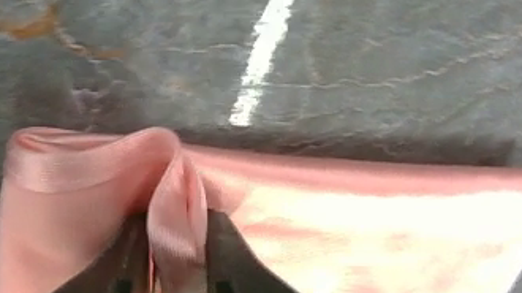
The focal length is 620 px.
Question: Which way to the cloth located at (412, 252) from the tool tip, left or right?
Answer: Right

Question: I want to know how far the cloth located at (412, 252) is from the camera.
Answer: 19 cm

